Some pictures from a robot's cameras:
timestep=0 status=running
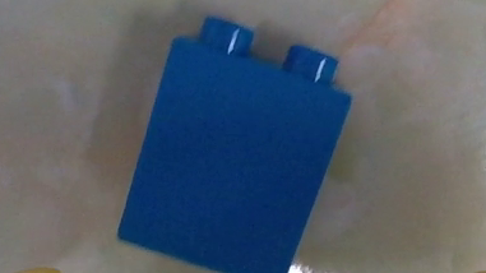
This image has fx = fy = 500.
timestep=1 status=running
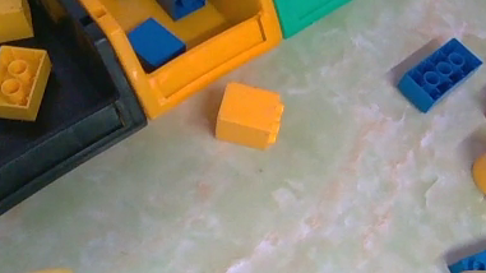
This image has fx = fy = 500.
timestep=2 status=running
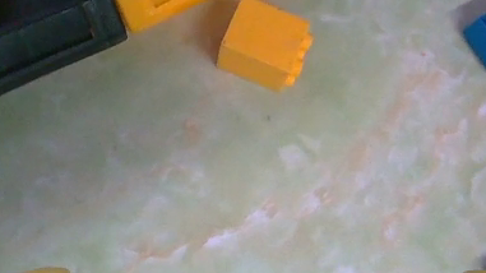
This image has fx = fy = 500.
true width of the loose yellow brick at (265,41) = 44 mm.
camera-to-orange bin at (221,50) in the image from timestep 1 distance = 358 mm.
